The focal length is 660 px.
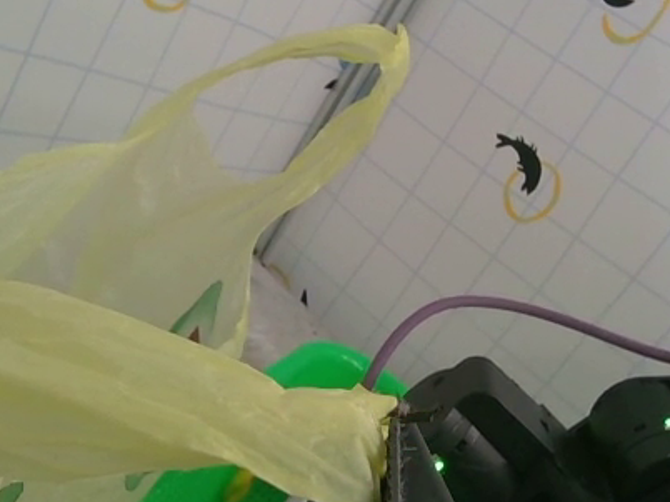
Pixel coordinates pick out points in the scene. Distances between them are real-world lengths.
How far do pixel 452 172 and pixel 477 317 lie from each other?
7.51 inches

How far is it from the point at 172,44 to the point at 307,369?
0.35 meters

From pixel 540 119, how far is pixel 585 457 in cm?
55.3

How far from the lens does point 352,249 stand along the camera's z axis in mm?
932

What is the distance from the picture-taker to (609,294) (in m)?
0.75

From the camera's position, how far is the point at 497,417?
30.5 centimetres

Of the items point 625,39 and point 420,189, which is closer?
point 625,39

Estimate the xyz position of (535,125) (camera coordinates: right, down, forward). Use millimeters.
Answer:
(248, -154, 790)

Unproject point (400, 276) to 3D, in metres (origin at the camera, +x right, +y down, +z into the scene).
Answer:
(0.091, 0.033, 0.893)

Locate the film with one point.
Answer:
(87, 374)

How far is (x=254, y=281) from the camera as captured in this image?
0.86 meters

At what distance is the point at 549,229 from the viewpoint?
786mm

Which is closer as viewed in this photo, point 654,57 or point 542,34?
point 654,57

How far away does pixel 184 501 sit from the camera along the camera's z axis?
0.45 m

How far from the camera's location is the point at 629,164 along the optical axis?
735 mm

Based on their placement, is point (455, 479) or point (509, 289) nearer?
point (455, 479)

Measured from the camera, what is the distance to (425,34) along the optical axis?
0.86 meters

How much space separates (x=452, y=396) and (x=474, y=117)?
1.913 ft
